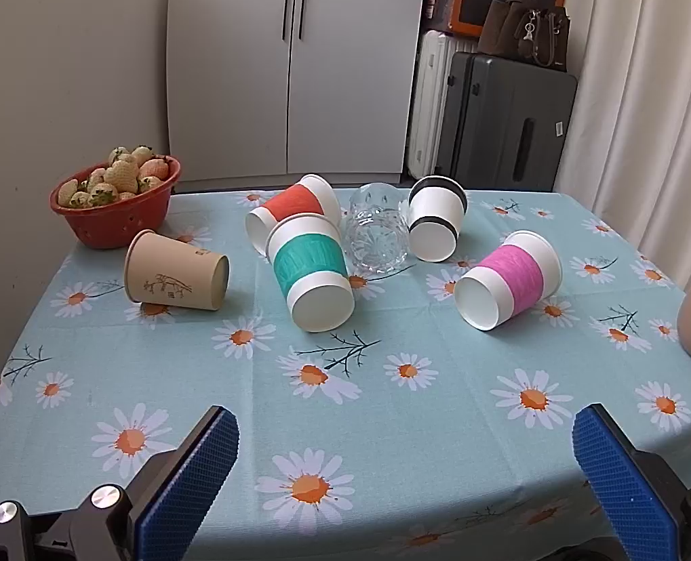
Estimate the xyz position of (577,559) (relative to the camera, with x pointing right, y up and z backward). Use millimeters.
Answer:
(356, -454, -485)

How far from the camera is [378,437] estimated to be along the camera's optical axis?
27.4 centimetres

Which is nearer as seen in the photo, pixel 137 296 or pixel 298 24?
pixel 137 296

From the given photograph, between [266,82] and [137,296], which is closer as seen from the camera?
[137,296]

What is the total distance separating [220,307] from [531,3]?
134.0cm

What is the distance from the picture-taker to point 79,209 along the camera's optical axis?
41.4cm

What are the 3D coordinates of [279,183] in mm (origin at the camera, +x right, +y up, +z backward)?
(-293, 418, -1783)

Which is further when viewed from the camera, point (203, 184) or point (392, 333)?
point (203, 184)

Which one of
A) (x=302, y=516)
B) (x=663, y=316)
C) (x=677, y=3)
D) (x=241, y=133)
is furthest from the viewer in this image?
(x=241, y=133)

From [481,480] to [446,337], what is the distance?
0.15 metres

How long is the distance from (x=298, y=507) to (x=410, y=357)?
6.36 inches

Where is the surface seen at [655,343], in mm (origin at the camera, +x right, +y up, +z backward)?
(325, -66, -352)

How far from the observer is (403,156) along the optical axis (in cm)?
178.0

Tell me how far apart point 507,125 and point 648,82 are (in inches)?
19.26

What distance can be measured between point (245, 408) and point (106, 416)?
0.11 m

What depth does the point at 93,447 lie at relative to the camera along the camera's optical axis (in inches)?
9.77

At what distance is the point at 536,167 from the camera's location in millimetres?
1309

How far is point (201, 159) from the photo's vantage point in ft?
5.46

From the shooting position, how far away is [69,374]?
303 mm

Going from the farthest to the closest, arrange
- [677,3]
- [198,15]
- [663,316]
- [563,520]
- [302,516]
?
[198,15], [677,3], [663,316], [563,520], [302,516]

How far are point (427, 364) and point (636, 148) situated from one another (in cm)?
111.0

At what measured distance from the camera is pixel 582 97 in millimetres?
1147

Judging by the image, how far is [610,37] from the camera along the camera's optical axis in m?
0.97
